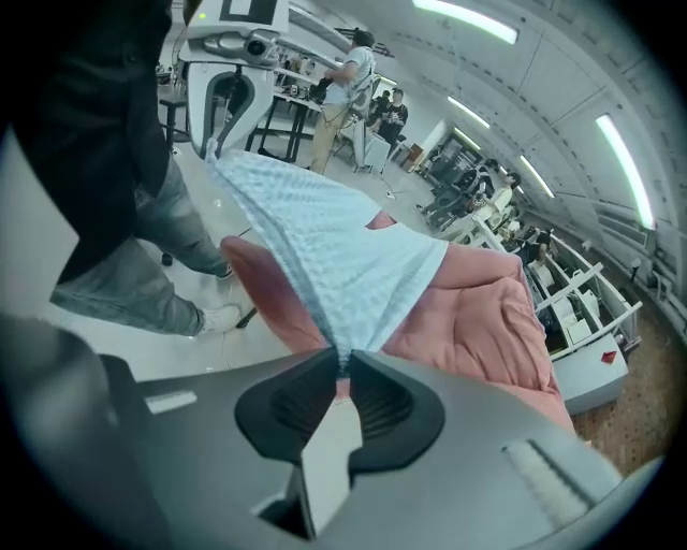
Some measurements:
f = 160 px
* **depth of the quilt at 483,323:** 1.1 ft.
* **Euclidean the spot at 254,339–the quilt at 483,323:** 3.1 ft.
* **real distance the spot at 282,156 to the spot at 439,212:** 9.7 ft.
